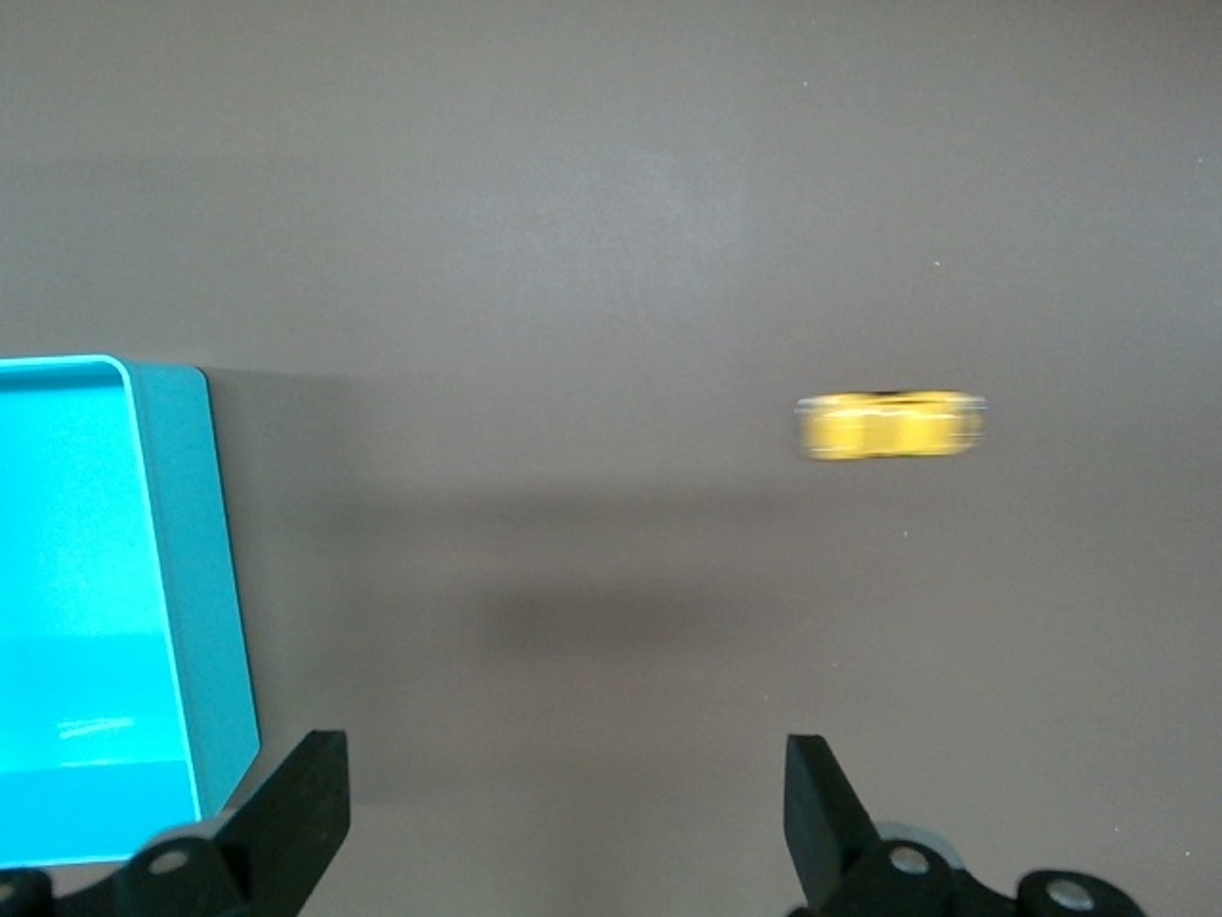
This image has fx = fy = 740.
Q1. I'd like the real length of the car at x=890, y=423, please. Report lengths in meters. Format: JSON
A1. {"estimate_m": 0.136}

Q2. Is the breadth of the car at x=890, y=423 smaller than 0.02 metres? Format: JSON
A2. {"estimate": false}

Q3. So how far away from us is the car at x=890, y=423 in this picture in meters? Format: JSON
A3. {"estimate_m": 0.535}

